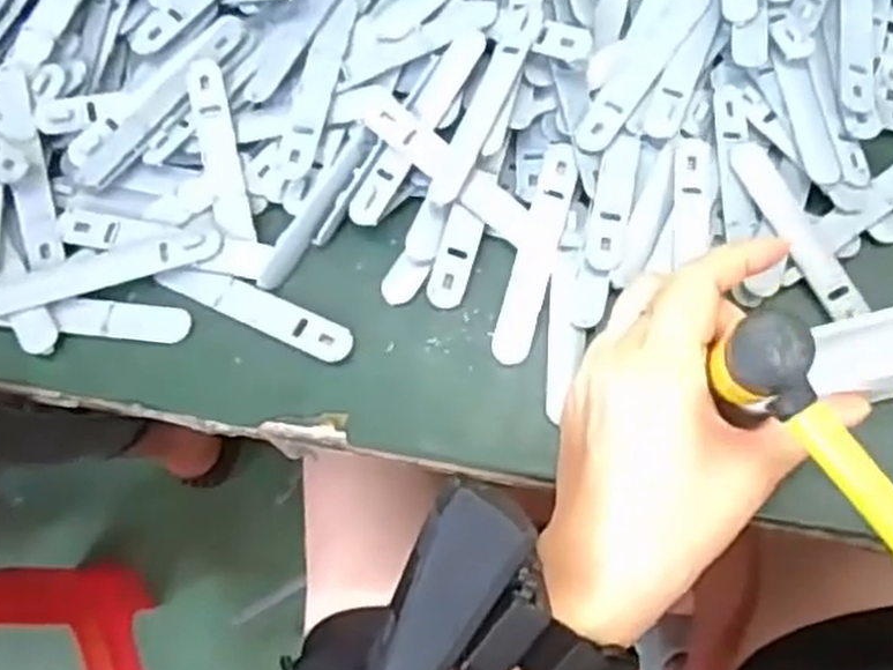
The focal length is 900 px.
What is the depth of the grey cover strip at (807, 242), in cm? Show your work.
Endpoints: (738, 143), (852, 316)
Actual span ≈ 8.6 cm
Span in pixels = √((852 − 738)² + (316 − 143)²) = 207 px
Distance = focal length × actual span / span in pixels = 900 × 8.6 / 207 = 37.4 cm
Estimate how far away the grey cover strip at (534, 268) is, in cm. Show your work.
Endpoints: (568, 144), (505, 365)
Actual span ≈ 9.5 cm
Span in pixels = √((568 − 505)² + (365 − 144)²) = 230 px
Distance = focal length × actual span / span in pixels = 900 × 9.5 / 230 = 37.2 cm
